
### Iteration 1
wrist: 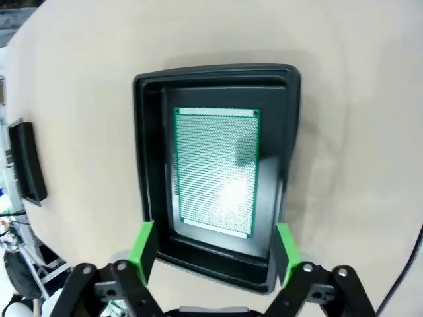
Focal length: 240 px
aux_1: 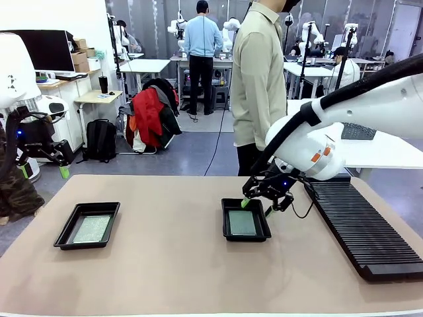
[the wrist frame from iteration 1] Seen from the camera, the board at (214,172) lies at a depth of 21.4cm.
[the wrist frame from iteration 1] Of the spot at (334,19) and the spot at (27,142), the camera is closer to the spot at (334,19).

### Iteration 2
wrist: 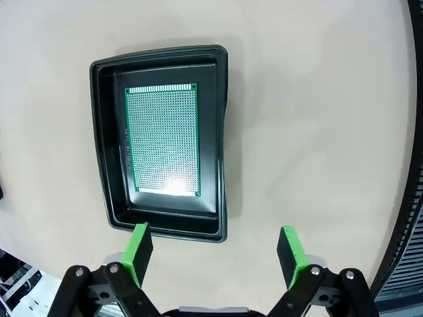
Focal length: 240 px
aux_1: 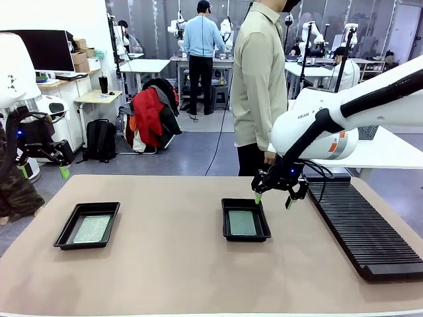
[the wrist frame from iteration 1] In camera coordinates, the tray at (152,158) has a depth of 21.9cm.
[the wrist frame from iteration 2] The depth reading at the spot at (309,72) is 19.6cm.
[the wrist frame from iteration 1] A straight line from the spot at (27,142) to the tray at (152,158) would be 35.1cm long.
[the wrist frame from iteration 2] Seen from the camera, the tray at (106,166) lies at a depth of 23.8cm.
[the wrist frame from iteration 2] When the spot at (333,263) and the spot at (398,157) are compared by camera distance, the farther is the spot at (333,263).
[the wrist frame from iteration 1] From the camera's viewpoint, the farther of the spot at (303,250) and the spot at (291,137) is the spot at (303,250).
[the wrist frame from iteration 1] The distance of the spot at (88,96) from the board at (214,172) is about 19.7cm.
